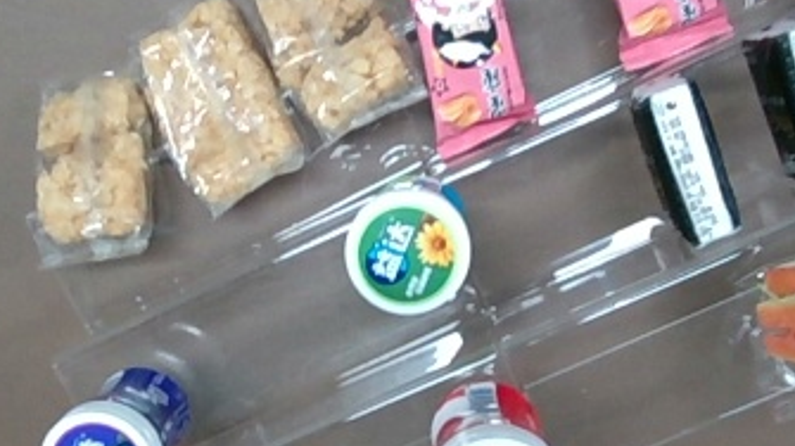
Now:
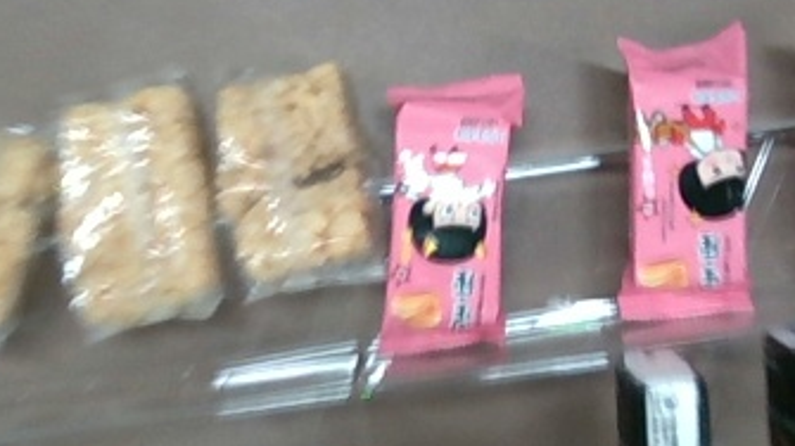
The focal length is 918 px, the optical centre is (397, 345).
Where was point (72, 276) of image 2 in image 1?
[185, 173]
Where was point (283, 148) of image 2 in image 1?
[317, 18]
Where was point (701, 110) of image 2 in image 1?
out of view
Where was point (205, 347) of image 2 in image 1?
[301, 206]
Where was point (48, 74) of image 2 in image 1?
[116, 21]
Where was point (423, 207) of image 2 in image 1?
[441, 26]
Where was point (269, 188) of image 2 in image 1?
[316, 53]
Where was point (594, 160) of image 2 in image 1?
out of view
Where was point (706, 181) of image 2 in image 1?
out of view
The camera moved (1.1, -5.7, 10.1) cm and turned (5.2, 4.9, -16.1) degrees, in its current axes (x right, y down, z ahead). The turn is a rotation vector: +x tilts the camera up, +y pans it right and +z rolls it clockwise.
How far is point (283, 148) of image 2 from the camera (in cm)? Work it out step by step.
Match in image 1: (317, 18)
Lens distortion: small
Without the rotation = (317, 18) rotated by (-5.2, -4.9, 16.1) degrees = (322, 86)
Disparity in y = 86 - 148 = -62 px
Pixels from centre = 86 - 345 = -259 px
Depth = (focal length * move down - pixels from centre * move ahead) / disparity = (918 * (-5.7) - (-259) * 10.1) / (-62) = (-5232.6 - (-2615.9)) / (-62) = -2616.7 / (-62) = 42.2 cm
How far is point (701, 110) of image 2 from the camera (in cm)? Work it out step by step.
Match in image 1: out of view, so can't triangulate
Estimated depth ≈ 38.2 cm
